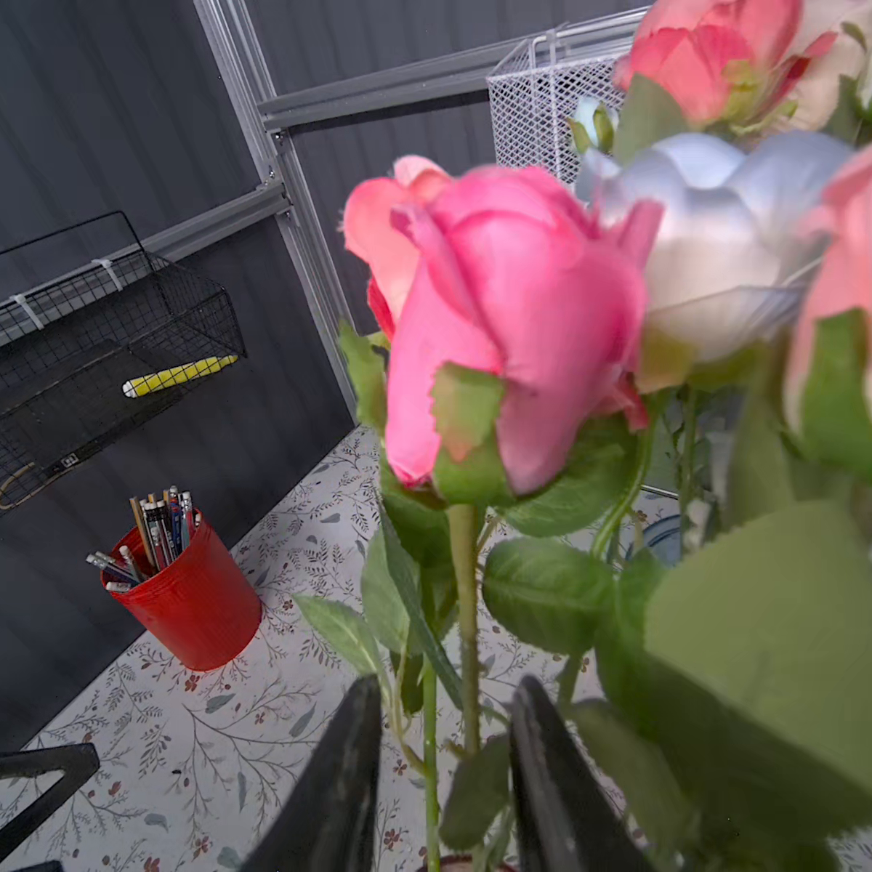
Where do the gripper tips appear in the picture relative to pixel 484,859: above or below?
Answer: above
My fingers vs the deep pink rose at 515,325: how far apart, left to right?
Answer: right 12 millimetres
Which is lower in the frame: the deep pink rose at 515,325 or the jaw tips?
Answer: the jaw tips
